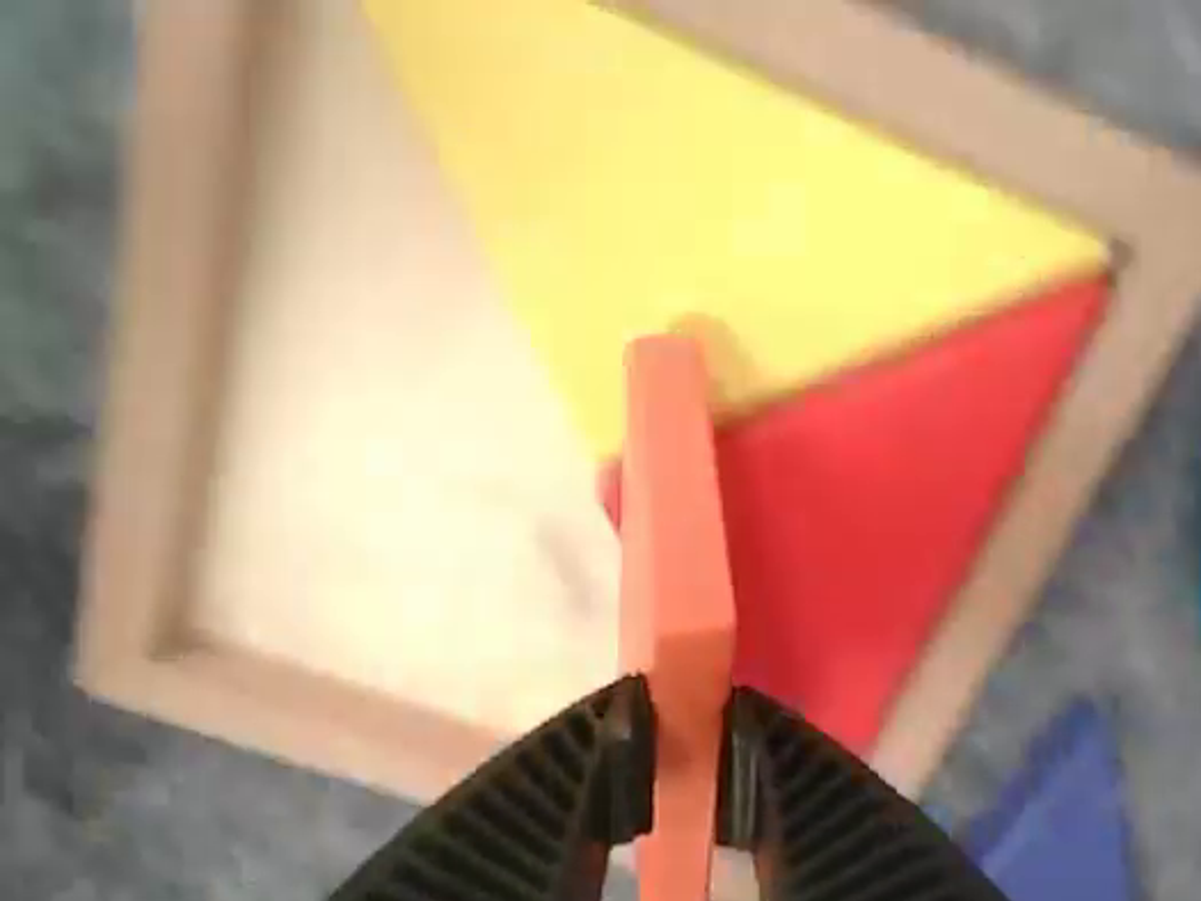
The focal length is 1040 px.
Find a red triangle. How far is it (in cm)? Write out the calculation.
Position in the image: (893, 506)
Endpoints: (766, 404), (994, 523)
Apparent span = sqrt((994 - 766)^2 + (523 - 404)^2) = 257 px
True span ≈ 3.3 cm
Distance = focal length * true span / apparent span = 1040 * 3.3 / 257 = 13.4 cm
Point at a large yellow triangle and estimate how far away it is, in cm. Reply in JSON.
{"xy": [712, 206], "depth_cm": 11.9}
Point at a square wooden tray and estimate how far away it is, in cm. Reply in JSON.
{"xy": [1144, 389], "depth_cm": 12.7}
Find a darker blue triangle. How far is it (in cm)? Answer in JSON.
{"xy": [1064, 835], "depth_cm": 16.0}
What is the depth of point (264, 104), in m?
0.12
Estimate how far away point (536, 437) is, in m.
0.14
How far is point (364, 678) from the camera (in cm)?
15.3
